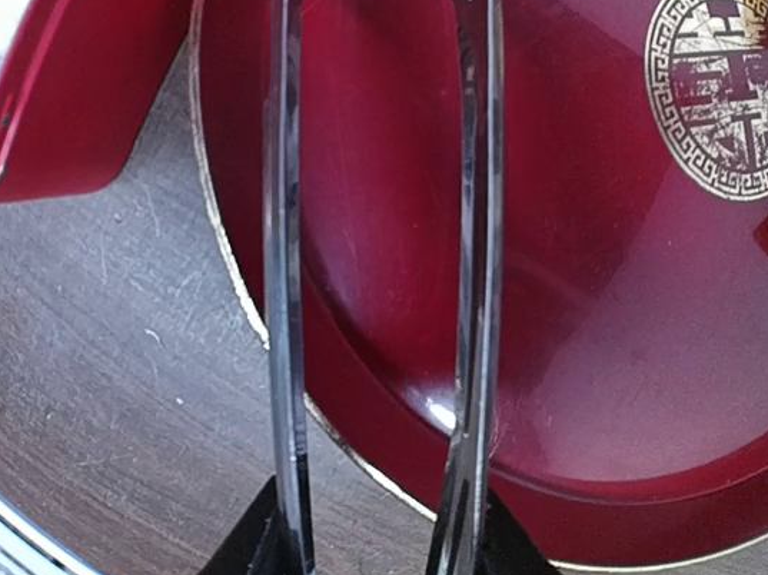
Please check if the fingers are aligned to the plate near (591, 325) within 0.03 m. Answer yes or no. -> No.
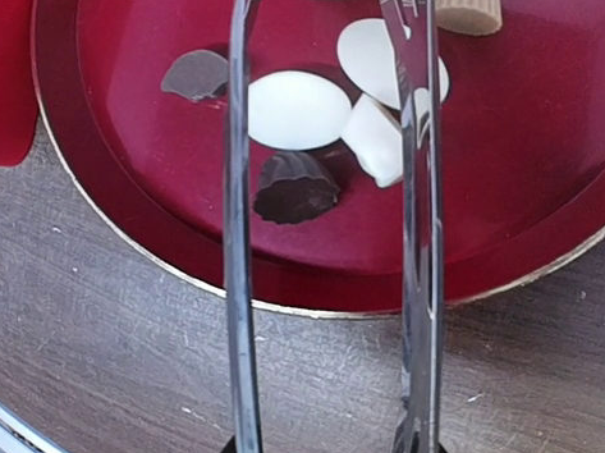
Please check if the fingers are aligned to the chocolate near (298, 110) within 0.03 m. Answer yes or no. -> No.
